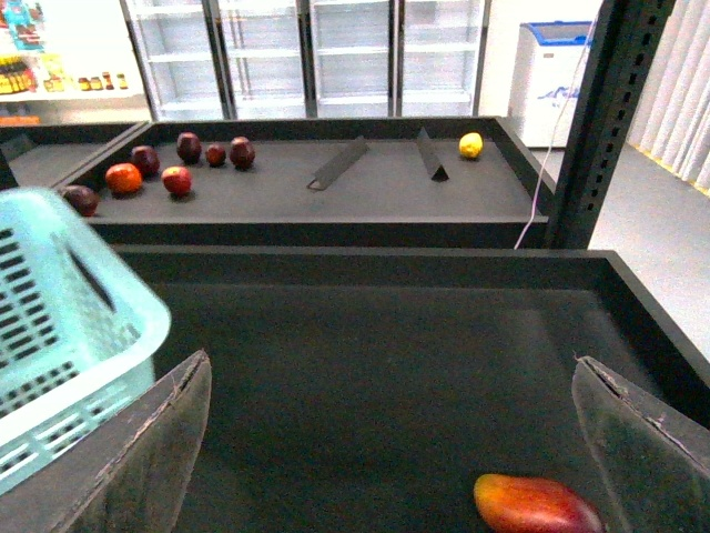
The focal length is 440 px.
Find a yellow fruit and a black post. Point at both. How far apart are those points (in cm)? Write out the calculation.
Yellow fruit: at (473, 143), depth ≈ 132.6 cm
Black post: at (587, 122), depth ≈ 70.6 cm
Difference in the image plane ≈ 14.6 cm
Depth difference = 132.6 - 70.6 = 62.0 cm
Distance = sqrt(difference in the image plane^2 + depth difference^2) = sqrt(14.6^2 + 62.0^2) = 63.7 cm
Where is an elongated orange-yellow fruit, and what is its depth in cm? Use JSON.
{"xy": [536, 503], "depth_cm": 42.8}
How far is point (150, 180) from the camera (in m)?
1.266
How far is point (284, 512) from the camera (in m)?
0.468
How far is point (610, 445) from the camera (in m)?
0.087
